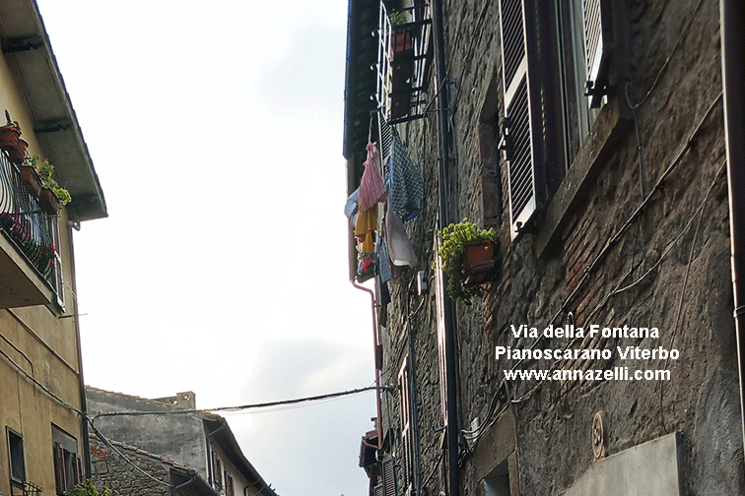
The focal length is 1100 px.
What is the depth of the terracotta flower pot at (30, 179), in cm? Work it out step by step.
Edge pixels: (20, 164), (38, 197)
Actual size ≈ 42.3 cm
Size in the image = sqrt((38 - 20)^2 + (197 - 164)^2) = 38 px
Distance = focal length * actual size / size in the image = 1100 * 42.3 / 38 = 1224.5 cm
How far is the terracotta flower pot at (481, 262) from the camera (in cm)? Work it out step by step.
Edge pixels: (479, 241), (479, 284)
Actual size ≈ 29.6 cm
Size in the image = 284 - 241 = 43 px
Distance = focal length * actual size / size in the image = 1100 * 29.6 / 43 = 757.2 cm
